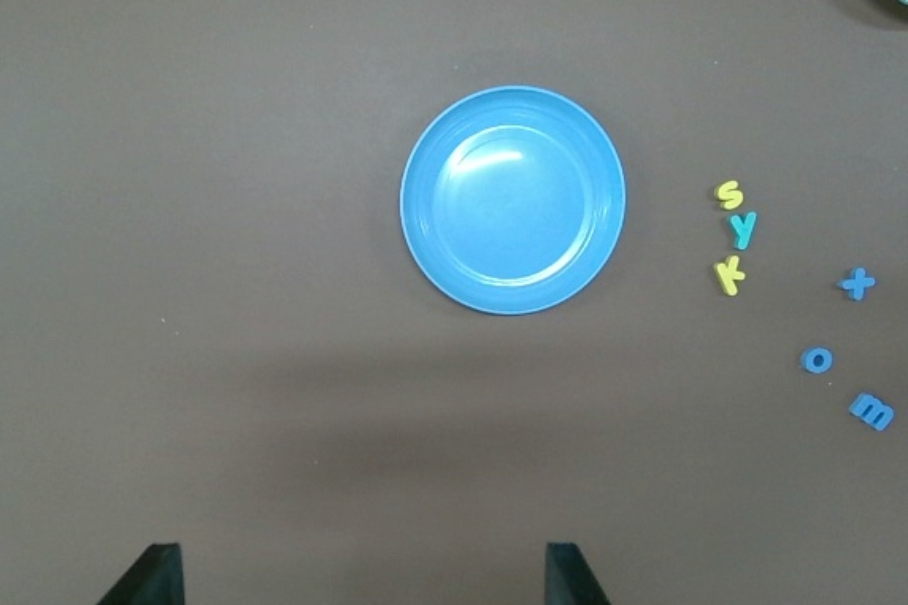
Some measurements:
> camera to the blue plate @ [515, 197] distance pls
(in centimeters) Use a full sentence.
From where the picture was taken, the blue plate @ [515, 197] is about 55.7cm away.
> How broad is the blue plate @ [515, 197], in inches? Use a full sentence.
Measured across, the blue plate @ [515, 197] comes to 7.8in.
